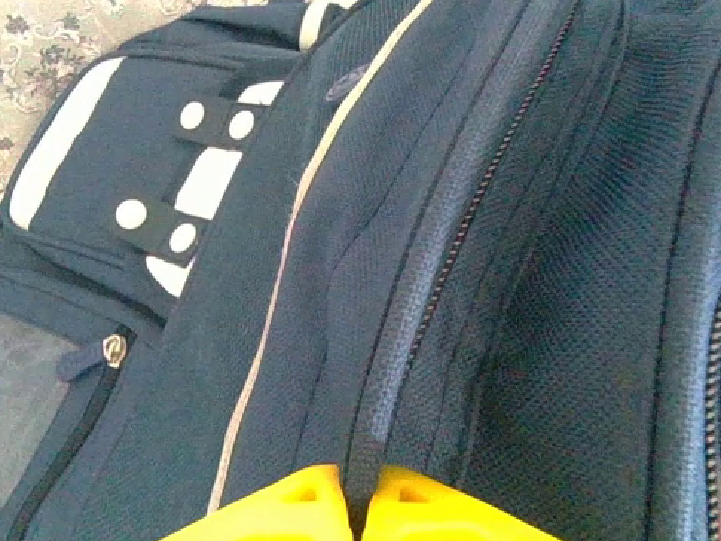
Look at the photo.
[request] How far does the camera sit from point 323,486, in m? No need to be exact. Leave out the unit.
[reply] 0.08
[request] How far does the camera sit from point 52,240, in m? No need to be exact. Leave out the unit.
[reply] 0.31
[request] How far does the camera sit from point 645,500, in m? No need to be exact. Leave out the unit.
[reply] 0.08
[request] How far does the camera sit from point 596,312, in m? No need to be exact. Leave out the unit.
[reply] 0.10
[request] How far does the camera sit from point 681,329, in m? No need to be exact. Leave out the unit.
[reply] 0.09
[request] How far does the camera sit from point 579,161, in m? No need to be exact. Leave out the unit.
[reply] 0.11
